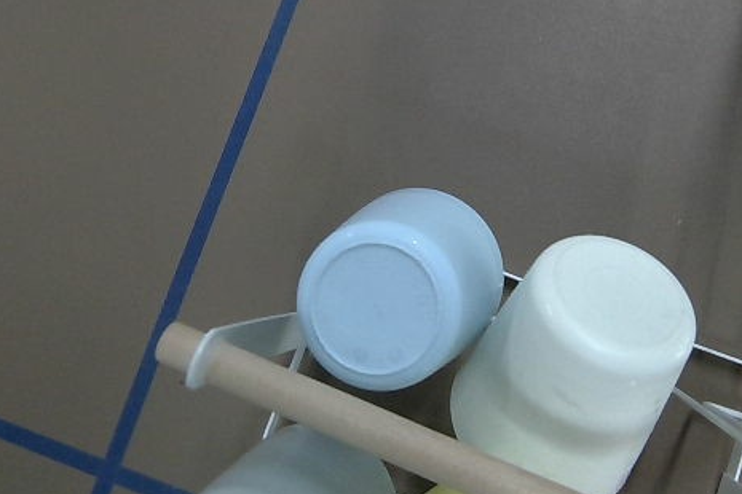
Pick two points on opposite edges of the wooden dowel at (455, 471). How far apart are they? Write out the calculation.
True size ≈ 1.3 cm
Endpoints: (449, 486), (466, 445)
Size in pixels = sqrt((466 - 449)^2 + (486 - 445)^2) = 44 px
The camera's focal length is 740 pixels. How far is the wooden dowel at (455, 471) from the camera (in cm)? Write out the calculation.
Distance = focal length * true size / size in pixels = 740 * 1.3 / 44 = 21.9 cm
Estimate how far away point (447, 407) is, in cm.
38.8
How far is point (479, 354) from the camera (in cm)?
27.7
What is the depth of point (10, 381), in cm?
40.7
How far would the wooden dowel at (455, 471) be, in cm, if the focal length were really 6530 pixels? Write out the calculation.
Distance = focal length * true size / size in pixels = 6530 * 1.3 / 44 = 192.9 cm
